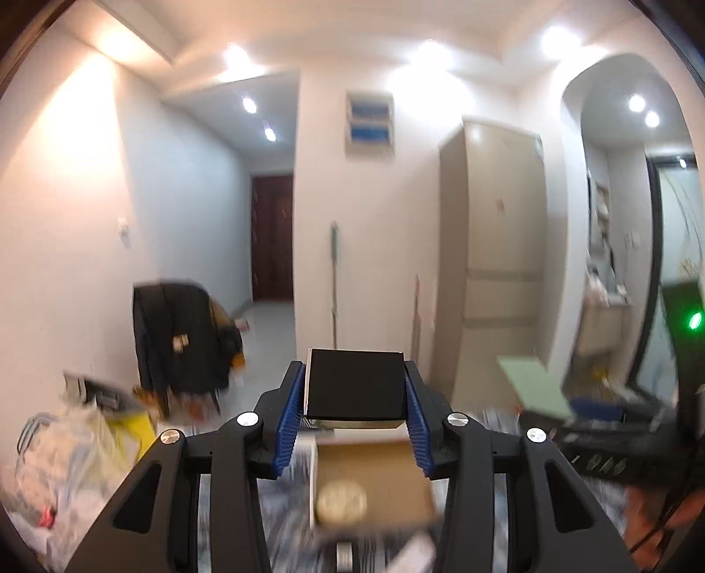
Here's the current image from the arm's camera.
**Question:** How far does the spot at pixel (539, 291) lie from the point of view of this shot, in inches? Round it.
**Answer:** 49

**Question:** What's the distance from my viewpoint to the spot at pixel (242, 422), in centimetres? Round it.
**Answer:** 7

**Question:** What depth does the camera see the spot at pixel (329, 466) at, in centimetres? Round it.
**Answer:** 40

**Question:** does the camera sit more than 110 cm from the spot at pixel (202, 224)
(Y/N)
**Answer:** Y

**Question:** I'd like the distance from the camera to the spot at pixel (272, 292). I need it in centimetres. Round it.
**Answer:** 437

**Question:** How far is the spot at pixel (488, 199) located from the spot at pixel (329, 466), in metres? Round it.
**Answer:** 1.29

